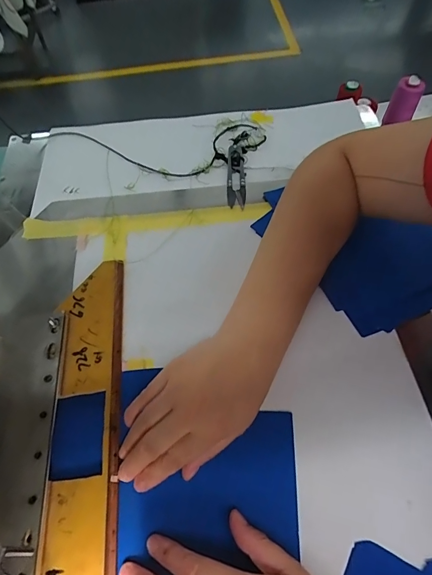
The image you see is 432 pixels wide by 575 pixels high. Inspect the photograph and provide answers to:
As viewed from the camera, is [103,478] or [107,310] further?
[107,310]

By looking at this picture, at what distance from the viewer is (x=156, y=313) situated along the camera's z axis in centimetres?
35.5

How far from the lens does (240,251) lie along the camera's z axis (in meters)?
0.396

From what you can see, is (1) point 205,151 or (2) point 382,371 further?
(1) point 205,151

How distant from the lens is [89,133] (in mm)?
505

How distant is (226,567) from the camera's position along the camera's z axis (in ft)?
0.766

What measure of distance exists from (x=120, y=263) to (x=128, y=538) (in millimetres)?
242

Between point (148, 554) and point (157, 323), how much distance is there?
179 millimetres

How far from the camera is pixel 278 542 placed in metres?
0.259

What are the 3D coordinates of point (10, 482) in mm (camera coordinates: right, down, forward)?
(-154, 147, 275)

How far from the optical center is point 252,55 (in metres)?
2.147

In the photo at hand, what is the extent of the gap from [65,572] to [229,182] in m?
0.392

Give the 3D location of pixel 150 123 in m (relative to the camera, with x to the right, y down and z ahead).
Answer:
(-0.089, -0.224, 0.502)

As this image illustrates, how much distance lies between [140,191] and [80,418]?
0.873 ft

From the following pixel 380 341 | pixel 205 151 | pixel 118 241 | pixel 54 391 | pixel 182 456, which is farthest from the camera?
pixel 205 151

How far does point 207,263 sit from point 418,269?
0.700ft

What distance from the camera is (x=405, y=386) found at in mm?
323

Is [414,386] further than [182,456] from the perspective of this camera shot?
Yes

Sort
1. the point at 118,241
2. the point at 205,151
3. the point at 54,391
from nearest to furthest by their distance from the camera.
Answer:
the point at 54,391 → the point at 118,241 → the point at 205,151

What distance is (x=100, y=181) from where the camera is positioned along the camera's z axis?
0.459 meters

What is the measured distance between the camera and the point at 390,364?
33.3 centimetres

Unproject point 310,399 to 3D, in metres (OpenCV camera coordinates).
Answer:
(0.085, 0.101, 0.329)

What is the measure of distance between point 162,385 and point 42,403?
11.0 centimetres
